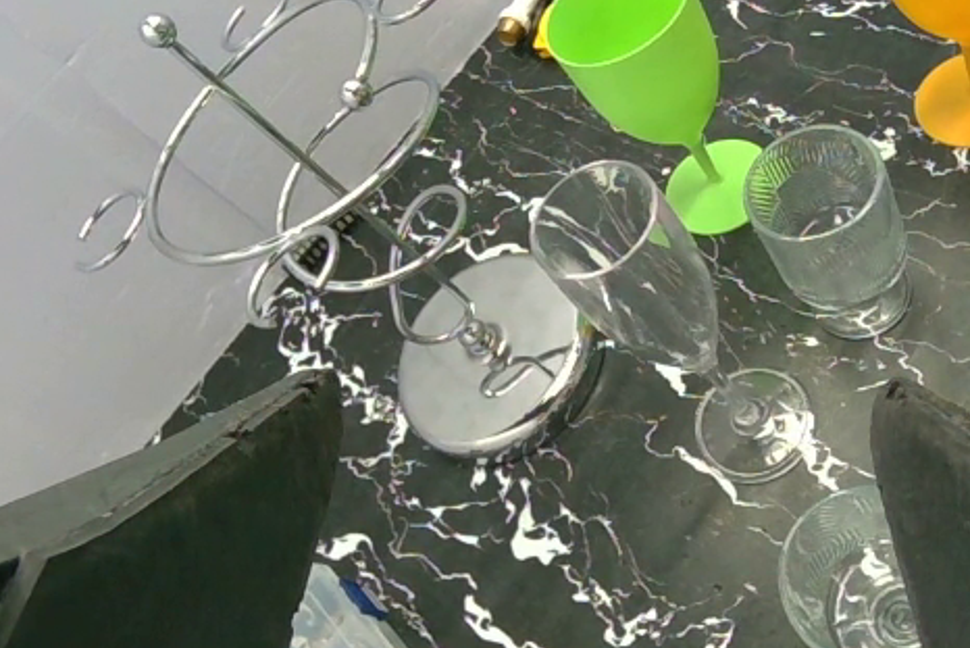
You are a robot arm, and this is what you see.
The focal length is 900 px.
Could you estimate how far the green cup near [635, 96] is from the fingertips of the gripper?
341 millimetres.
